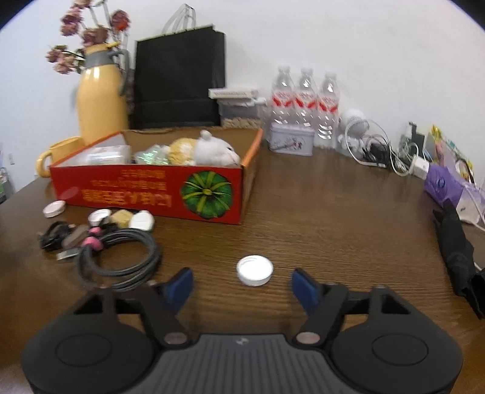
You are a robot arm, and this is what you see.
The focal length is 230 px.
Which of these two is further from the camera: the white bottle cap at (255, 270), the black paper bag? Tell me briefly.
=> the black paper bag
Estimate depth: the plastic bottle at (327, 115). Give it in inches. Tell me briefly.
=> Somewhere near 20.7 inches.
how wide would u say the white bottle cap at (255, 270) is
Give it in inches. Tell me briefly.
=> About 1.2 inches across.
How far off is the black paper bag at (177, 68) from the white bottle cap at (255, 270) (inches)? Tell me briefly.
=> roughly 21.5 inches
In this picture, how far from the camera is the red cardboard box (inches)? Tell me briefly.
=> 9.6 inches or so.
